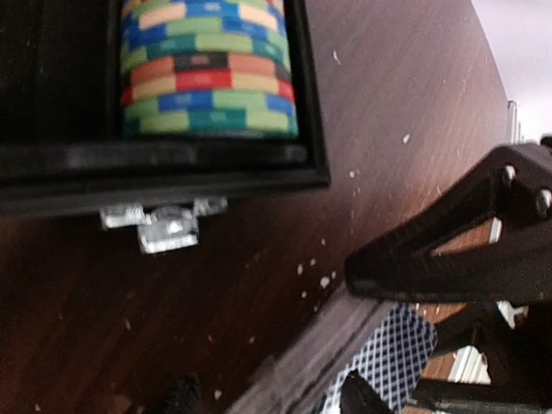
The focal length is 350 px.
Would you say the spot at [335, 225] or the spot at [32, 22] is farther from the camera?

The spot at [335, 225].

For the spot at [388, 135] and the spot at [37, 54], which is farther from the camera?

The spot at [388, 135].

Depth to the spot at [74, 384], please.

7.3 cm.

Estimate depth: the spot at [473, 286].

7.7 cm.

